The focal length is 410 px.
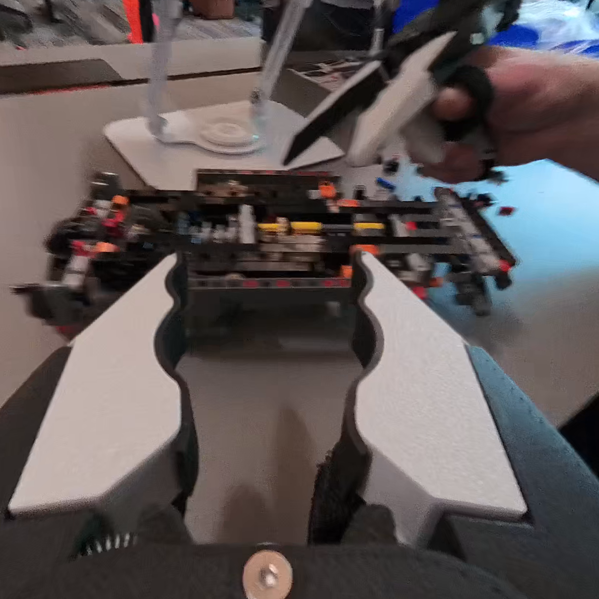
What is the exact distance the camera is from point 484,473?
0.222 feet

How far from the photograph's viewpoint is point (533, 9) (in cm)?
60.9

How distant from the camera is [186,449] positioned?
7.2 cm

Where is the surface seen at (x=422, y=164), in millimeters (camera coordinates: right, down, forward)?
(93, -105, 321)

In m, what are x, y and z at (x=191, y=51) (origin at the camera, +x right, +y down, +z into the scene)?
(-0.179, -0.404, 0.644)

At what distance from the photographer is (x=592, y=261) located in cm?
36.6

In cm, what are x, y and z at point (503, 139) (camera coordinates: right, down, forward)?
(14.8, -11.8, 31.0)

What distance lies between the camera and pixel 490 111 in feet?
0.91

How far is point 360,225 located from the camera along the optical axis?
0.26 meters

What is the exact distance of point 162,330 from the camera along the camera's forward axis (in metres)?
0.10

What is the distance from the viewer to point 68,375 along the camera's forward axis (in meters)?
0.08

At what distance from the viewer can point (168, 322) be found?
97 mm
